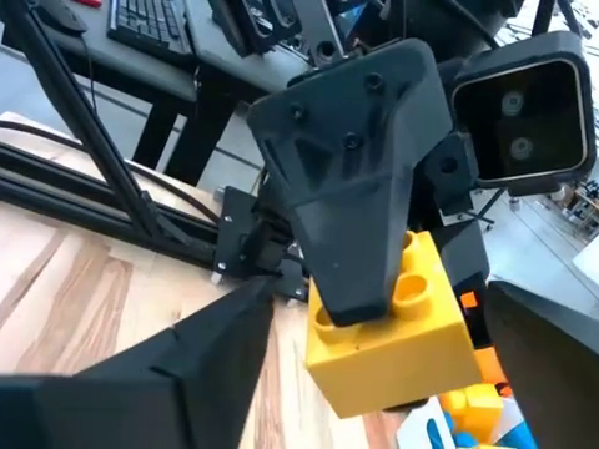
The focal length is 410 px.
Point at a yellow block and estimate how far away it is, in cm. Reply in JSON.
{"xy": [387, 362], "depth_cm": 7.7}
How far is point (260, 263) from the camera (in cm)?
52.0
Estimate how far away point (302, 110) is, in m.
0.121
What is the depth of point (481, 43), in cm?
19.8
